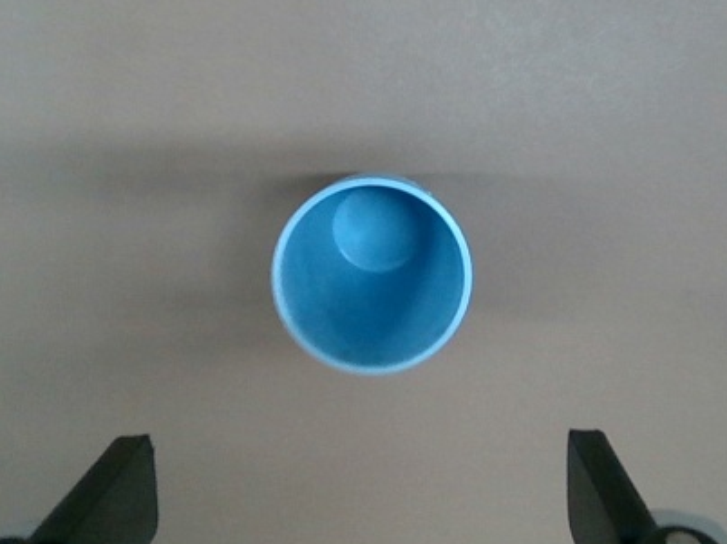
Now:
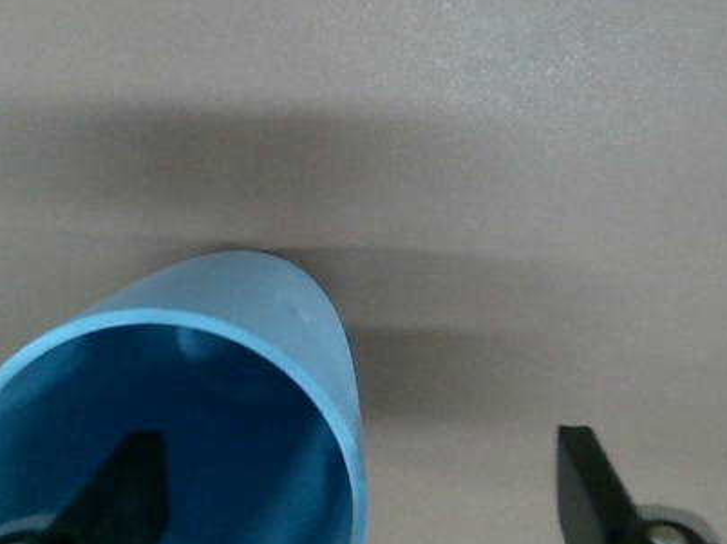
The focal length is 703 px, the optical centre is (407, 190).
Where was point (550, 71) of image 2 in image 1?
[554, 56]
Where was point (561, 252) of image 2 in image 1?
[567, 166]
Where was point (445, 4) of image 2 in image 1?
[489, 20]
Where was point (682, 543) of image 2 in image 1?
on the gripper
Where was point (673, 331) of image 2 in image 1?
[640, 212]
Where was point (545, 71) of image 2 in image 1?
[551, 57]
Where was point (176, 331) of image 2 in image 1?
[336, 228]
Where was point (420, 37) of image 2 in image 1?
[475, 41]
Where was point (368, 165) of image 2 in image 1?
[448, 119]
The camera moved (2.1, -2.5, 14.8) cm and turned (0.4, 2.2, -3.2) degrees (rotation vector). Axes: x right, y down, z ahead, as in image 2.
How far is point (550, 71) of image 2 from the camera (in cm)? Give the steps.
Match in image 1: (554, 56)
Lens distortion: small
Without the rotation = (554, 56) rotated by (-0.4, -2.2, 3.2) degrees = (533, 70)
Parallax in x = 533 - 550 = -17 px
Pixels from centre = 533 - 407 = 126 px
Depth = (focal length × move right - pixels from centre × move ahead) / parallax = (703 × 2.1 - 126 × 14.8) / (-17) = (1476.3 - 1864.8) / (-17) = -388.5 / (-17) = 22.9 cm
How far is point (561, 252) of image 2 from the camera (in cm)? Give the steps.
Match in image 1: (567, 166)
Lens distortion: small
Without the rotation = (567, 166) rotated by (-0.4, -2.2, 3.2) degrees = (540, 179)
Parallax in y = 179 - 252 = -73 px
Pixels from centre = 179 - 190 = -11 px
Depth = (focal length × move down - pixels from centre × move ahead) / parallax = (703 × (-2.5) - (-11) × 14.8) / (-73) = (-1757.5 - (-162.8)) / (-73) = -1594.7 / (-73) = 21.8 cm
